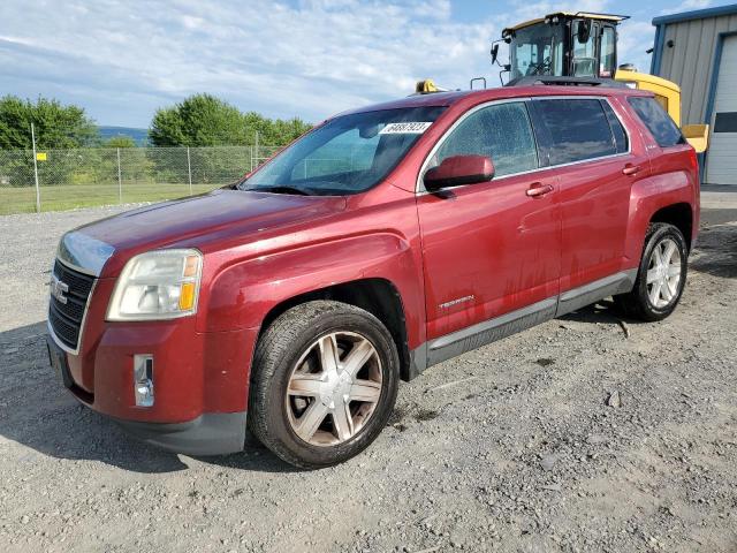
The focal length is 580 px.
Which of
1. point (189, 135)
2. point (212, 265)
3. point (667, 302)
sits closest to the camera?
point (212, 265)

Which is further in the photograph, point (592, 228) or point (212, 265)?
point (592, 228)

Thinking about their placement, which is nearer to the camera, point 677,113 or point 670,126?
point 670,126

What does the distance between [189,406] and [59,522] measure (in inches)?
29.4

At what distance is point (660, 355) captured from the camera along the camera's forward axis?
13.4 feet

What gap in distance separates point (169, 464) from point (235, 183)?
1.96m

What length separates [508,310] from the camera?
3.54 meters

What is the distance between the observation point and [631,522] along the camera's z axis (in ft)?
7.63

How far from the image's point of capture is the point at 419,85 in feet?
23.2

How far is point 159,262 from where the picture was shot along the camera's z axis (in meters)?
2.49

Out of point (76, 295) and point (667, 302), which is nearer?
point (76, 295)

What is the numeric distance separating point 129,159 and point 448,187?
2198cm

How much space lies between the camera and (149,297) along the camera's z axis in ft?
8.08

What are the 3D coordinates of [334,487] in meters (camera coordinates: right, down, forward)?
(-0.16, 0.98, 2.68)

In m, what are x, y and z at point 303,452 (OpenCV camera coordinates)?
(-0.30, 0.82, 2.71)

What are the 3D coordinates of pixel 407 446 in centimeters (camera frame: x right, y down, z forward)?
(20, 88, 300)

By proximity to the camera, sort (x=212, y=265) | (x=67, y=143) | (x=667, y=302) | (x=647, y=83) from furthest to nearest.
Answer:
(x=67, y=143) → (x=647, y=83) → (x=667, y=302) → (x=212, y=265)

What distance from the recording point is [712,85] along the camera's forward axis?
58.3 feet

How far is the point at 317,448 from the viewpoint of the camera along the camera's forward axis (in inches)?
108

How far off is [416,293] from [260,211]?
0.90m

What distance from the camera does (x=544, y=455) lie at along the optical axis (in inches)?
112

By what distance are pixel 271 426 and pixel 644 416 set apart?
2.05 meters

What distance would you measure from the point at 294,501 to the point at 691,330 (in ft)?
11.6
